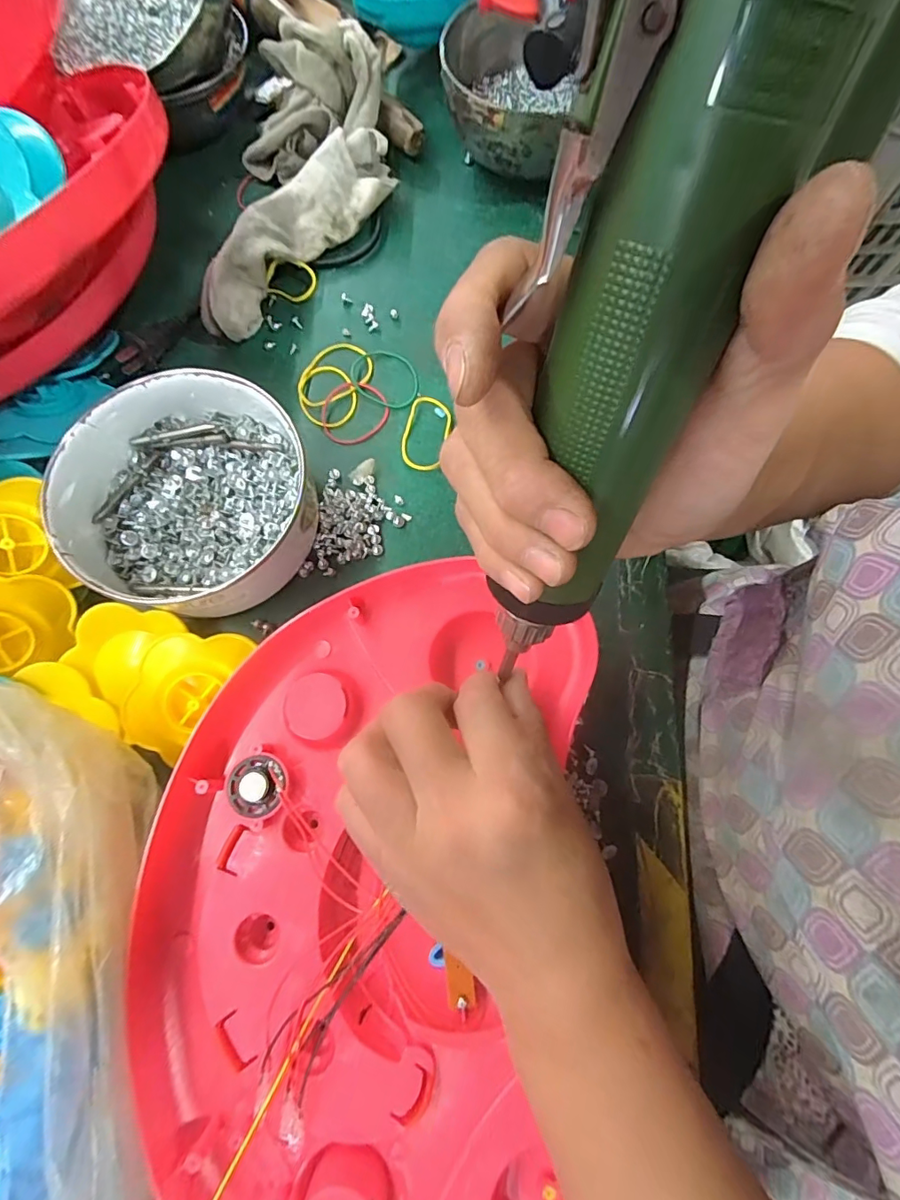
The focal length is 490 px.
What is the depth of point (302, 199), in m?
0.341
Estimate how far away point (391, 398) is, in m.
0.355
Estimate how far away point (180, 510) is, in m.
0.270
